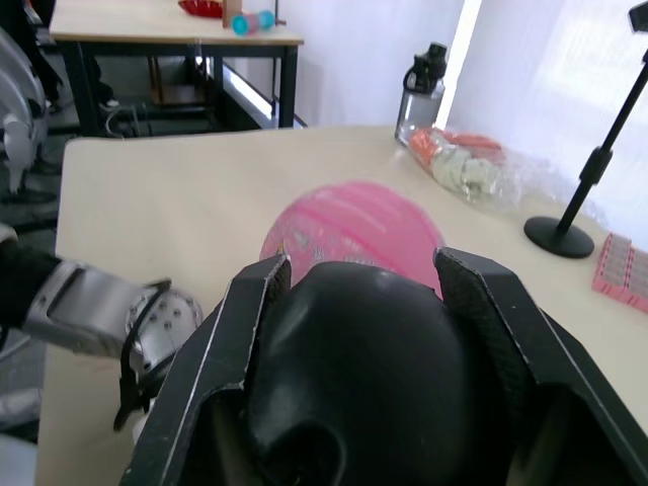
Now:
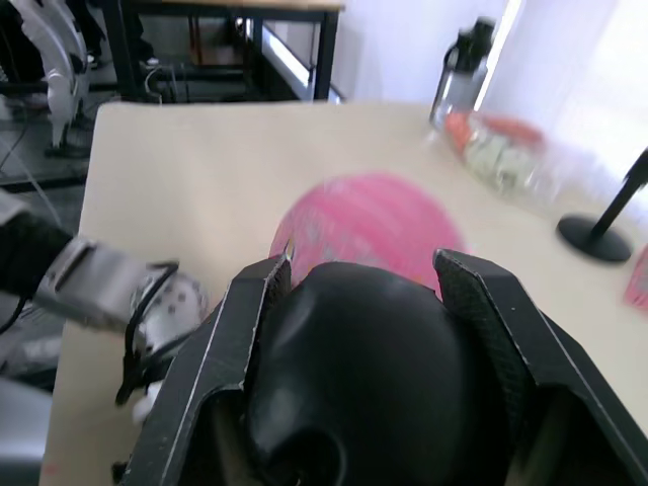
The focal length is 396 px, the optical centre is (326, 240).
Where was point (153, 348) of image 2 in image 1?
[150, 365]
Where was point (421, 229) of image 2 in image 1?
[405, 227]
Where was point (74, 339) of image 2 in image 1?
[60, 372]
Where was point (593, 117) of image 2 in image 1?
[543, 128]
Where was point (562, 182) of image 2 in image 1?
[523, 188]
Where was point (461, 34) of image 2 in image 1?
[417, 58]
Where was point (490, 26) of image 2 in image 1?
[443, 48]
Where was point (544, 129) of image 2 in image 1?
[501, 141]
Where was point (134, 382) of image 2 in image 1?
[132, 403]
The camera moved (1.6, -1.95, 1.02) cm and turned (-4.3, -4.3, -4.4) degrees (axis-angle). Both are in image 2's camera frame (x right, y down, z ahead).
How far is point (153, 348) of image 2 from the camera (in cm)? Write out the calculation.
Match in image 1: (150, 365)
Lens distortion: small
With the camera's turn undone = (150, 365) rotated by (4.3, 4.3, 4.4) degrees = (180, 318)
Shift in y = 318 - 348 = -30 px
Pixels from centre = 318 - 240 = 78 px
Depth = (focal length × move down - pixels from centre × move ahead) / shift = (396 × (-1.95) - 78 × 1.02) / (-30) = (-772.2 - 79.56) / (-30) = -851.76 / (-30) = 28.4 cm
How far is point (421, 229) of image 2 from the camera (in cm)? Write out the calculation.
Match in image 1: (405, 227)
Lens distortion: small
With the camera's turn undone = (405, 227) rotated by (4.3, 4.3, 4.4) degrees = (439, 204)
Shift in y = 204 - 229 = -25 px
Pixels from centre = 204 - 240 = -36 px
Depth = (focal length × move down - pixels from centre × move ahead) / shift = (396 × (-1.95) - (-36) × 1.02) / (-25) = (-772.2 - (-36.72)) / (-25) = -735.48 / (-25) = 29.4 cm
